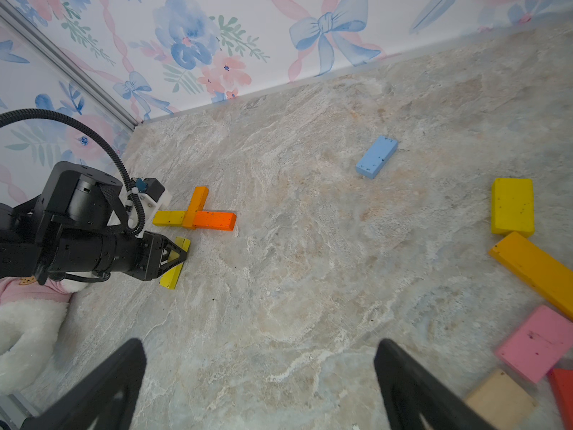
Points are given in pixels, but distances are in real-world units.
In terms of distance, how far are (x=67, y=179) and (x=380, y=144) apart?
1.366ft

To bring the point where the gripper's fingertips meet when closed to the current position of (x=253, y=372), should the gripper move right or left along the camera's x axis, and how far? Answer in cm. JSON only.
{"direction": "left", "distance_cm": 3.7}

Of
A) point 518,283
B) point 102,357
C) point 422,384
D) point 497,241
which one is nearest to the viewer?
point 422,384

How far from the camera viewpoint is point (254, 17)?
18.22 inches

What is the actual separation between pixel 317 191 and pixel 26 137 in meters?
0.746

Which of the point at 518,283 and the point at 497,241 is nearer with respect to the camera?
the point at 518,283

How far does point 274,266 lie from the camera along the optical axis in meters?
0.378

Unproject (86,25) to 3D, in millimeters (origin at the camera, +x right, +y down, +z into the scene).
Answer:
(-477, -422, 525)

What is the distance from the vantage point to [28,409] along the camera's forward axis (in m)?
0.426

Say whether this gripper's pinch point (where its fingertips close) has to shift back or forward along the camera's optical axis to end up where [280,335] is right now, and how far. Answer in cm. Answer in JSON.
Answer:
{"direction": "forward", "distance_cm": 23.7}

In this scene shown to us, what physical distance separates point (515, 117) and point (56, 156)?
0.977m

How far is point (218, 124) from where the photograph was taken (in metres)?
0.585

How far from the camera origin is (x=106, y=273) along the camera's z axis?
1.018 ft

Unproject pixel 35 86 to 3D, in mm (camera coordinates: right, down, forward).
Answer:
(-661, -318, 567)

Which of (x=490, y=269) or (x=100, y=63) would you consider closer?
(x=490, y=269)

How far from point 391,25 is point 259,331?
20.65 inches

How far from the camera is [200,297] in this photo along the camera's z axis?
15.72 inches

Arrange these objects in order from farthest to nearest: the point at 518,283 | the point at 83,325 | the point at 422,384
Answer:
the point at 83,325 > the point at 518,283 > the point at 422,384

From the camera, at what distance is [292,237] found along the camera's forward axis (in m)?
0.389

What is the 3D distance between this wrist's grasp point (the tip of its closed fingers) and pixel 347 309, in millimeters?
249

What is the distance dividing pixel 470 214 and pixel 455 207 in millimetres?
16

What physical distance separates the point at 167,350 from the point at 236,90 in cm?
56.0

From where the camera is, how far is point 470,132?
36.4 centimetres

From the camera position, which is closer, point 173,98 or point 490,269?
point 490,269

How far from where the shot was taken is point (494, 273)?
0.290m

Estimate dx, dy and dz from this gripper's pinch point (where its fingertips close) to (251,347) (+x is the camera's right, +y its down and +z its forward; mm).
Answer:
(-41, 124, 242)

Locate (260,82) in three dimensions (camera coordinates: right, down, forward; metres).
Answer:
(-0.067, -0.298, 0.578)
